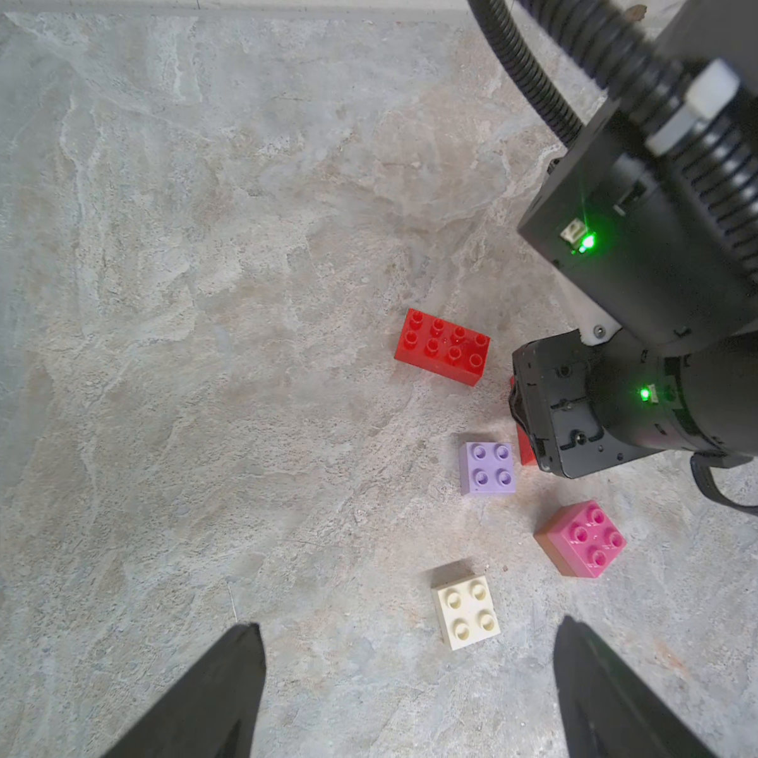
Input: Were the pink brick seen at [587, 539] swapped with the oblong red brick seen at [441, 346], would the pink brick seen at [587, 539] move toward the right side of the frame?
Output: No.
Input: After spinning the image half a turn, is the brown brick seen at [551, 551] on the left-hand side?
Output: Yes.
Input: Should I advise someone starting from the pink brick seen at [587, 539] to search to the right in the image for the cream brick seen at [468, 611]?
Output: No.
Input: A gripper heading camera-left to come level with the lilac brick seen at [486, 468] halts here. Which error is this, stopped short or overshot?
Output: Overshot.
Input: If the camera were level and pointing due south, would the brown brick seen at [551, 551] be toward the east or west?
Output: West.
